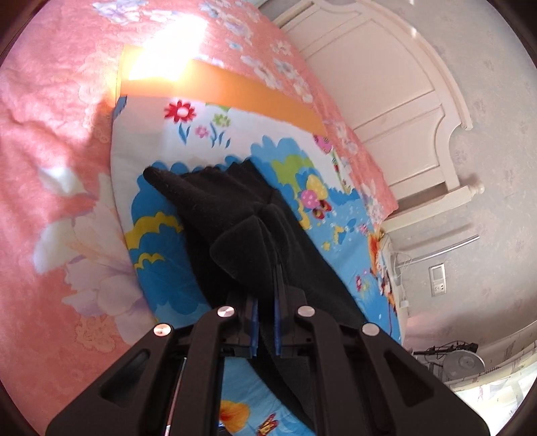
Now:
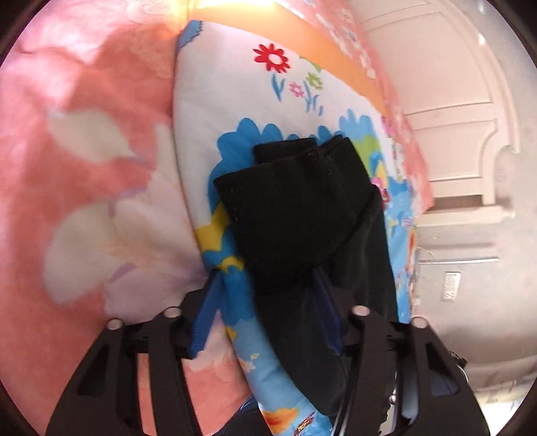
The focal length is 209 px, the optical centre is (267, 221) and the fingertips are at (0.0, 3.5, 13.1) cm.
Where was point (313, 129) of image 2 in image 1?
[220, 159]
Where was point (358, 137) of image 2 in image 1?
[277, 158]
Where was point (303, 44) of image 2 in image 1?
[214, 91]
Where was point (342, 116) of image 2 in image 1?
[255, 143]
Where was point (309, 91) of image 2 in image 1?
[215, 130]
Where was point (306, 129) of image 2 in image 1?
[212, 161]
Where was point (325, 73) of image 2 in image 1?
[234, 111]
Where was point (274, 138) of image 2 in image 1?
[180, 172]
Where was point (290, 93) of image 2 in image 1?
[195, 136]
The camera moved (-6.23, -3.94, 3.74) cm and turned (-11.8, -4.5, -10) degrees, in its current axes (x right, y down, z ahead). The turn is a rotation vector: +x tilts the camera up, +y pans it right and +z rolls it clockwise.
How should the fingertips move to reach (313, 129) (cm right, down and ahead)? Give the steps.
In image 1: (220, 159)
Lens distortion: too large to triangulate
Estimated depth ≈ 17.2 cm
Right of the camera ≈ 4.1 cm
Down from the camera ≈ -8.3 cm
From the fingertips = (right, down, depth) − fingertips = (4.1, -8.3, 17.2) − (0.0, 3.5, 13.1) = (4.1, -11.8, 4.1) cm
Is that point where the fingertips would close? no
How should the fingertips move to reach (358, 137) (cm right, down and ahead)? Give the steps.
In image 1: (277, 158)
Lens distortion: too large to triangulate
Estimated depth ≈ 25.1 cm
Right of the camera ≈ 12.5 cm
Down from the camera ≈ -11.6 cm
From the fingertips = (right, down, depth) − fingertips = (12.5, -11.6, 25.1) − (0.0, 3.5, 13.1) = (12.5, -15.1, 12.0) cm
Is that point where the fingertips would close? no
